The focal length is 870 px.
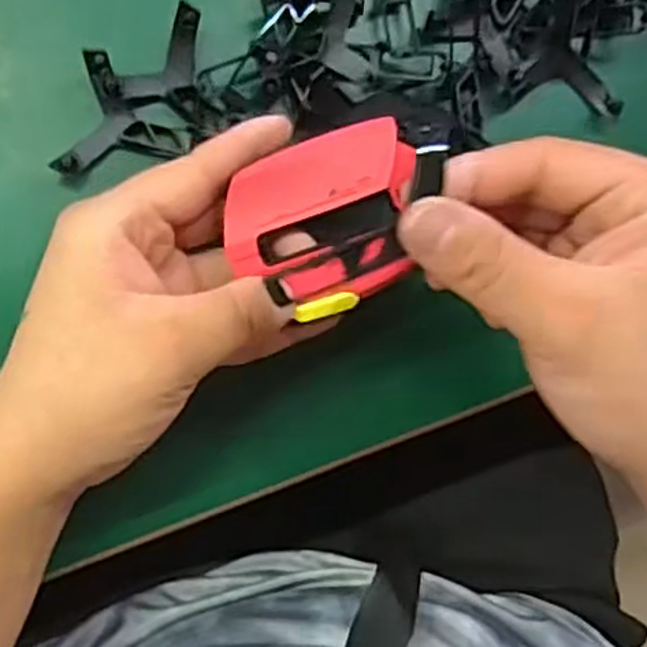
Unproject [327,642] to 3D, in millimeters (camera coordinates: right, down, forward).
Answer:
(2, 140, 378)

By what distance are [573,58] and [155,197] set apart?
20.3 cm

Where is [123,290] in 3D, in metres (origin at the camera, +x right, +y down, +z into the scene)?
(-0.068, -0.011, 0.291)

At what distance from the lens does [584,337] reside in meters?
0.259

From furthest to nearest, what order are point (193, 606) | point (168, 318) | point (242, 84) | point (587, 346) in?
point (193, 606), point (242, 84), point (168, 318), point (587, 346)

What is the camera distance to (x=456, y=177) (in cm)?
28.1

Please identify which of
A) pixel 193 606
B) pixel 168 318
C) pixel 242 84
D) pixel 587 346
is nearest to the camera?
pixel 587 346

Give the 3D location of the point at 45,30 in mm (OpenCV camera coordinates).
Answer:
(-114, -119, 351)

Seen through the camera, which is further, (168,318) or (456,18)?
(456,18)

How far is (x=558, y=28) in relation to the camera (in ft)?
1.252

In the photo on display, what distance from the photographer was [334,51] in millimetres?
359

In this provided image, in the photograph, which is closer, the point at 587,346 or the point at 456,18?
the point at 587,346

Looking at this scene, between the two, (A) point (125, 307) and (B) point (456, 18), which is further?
(B) point (456, 18)

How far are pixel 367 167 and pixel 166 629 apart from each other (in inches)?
9.24

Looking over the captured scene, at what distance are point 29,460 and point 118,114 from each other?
0.152m

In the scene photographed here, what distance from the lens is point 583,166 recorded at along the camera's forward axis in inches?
10.83

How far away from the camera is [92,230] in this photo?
29.2 centimetres

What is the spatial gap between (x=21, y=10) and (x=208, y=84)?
0.082 meters

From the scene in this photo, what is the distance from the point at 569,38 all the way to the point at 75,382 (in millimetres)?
257

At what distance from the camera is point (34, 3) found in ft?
1.142

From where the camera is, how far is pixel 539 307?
264 millimetres

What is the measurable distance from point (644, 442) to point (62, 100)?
25.8cm

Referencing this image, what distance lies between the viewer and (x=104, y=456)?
28.7 cm
